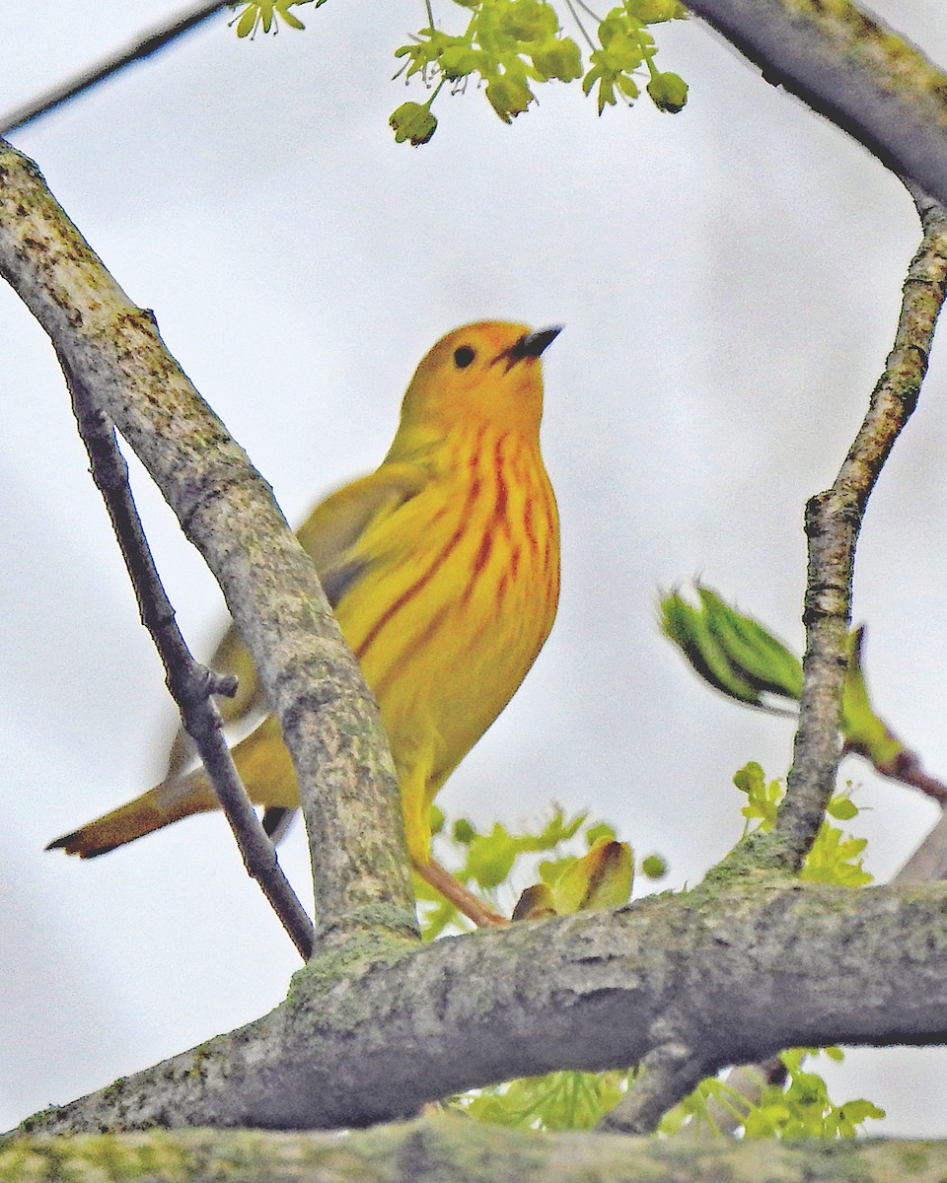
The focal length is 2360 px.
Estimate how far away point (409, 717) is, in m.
0.394
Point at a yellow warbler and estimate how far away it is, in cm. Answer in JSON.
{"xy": [414, 591], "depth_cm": 40.3}
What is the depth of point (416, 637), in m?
0.398
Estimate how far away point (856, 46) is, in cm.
22.6
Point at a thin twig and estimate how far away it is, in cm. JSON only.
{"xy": [183, 666], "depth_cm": 30.2}
